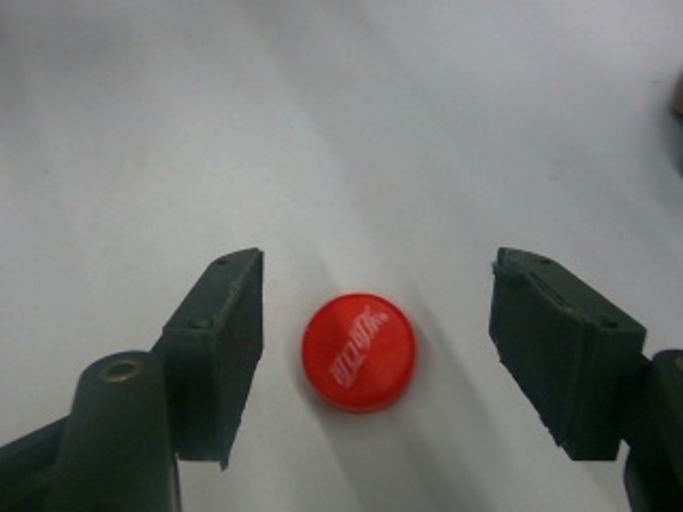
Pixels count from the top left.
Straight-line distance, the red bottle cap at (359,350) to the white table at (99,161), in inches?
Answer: 4.4
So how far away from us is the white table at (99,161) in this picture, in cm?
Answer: 15.7
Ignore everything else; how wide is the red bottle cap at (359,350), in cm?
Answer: 2.8
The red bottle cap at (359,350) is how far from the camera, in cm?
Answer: 11.4
